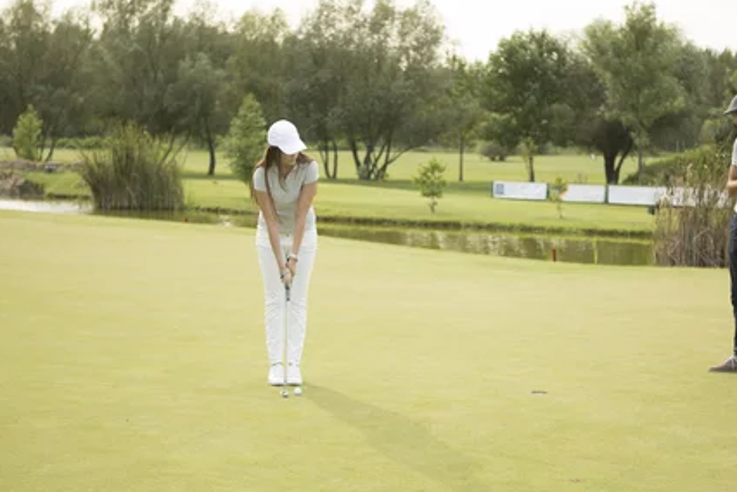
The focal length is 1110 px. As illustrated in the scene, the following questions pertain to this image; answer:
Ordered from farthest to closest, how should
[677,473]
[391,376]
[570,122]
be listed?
[570,122], [391,376], [677,473]

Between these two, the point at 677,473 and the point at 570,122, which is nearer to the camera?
the point at 677,473

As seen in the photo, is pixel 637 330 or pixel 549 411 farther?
pixel 637 330

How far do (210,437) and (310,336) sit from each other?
13.3 ft

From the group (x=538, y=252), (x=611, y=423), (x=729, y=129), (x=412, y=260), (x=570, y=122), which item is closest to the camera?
(x=611, y=423)

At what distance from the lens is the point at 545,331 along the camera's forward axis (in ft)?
37.6

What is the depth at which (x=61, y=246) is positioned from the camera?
1901cm

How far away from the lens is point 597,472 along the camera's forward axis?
6259 millimetres

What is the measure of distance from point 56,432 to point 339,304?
6572mm

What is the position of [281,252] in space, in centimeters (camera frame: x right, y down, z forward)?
(-65, 5, 828)

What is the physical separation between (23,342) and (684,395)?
5.81 meters

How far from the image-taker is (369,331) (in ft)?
37.1

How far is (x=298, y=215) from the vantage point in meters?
8.24

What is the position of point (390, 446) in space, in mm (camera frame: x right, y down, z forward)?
(132, 1222, 6785)

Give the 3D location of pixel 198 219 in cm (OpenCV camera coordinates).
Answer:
(-648, -102, 4250)

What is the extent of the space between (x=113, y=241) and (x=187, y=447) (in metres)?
14.7

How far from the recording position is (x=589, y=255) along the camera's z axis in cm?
3359

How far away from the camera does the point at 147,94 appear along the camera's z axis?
76.4 meters

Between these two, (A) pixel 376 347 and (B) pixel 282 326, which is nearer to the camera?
(B) pixel 282 326

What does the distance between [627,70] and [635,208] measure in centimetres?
1697

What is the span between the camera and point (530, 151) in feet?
242

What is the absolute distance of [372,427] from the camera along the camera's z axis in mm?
7253

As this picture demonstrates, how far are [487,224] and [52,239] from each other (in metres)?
24.7
